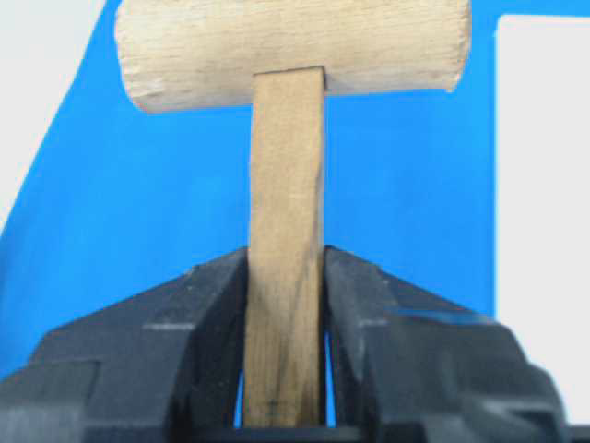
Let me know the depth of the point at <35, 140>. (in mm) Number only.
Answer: 387
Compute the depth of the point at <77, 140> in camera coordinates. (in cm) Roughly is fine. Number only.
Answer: 38
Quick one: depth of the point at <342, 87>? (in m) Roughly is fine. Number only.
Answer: 0.16
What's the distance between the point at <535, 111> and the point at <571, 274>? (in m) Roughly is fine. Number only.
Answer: 0.10
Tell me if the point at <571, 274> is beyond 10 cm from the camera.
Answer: yes
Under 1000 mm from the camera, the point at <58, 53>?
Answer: yes
